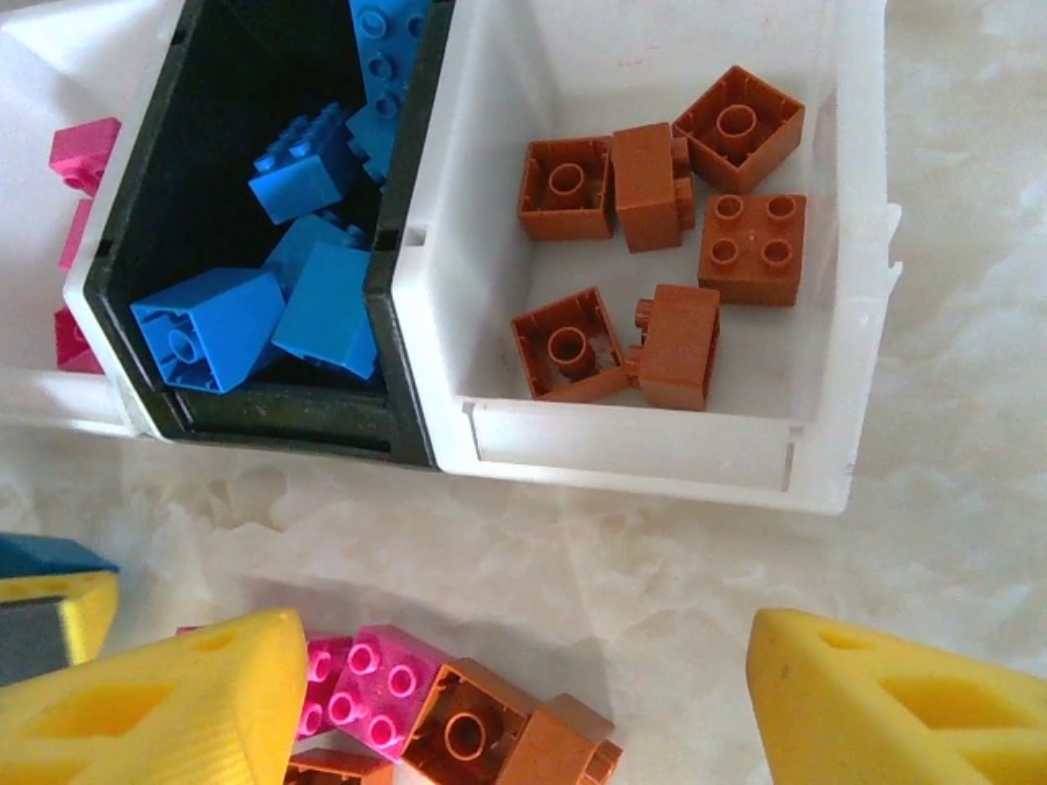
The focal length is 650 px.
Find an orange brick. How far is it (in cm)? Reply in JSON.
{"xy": [651, 167], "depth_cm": 21.4}
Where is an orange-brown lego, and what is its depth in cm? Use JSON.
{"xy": [743, 126], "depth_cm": 22.3}
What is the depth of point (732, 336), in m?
0.221
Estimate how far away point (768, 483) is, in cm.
17.3
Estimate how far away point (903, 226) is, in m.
0.216
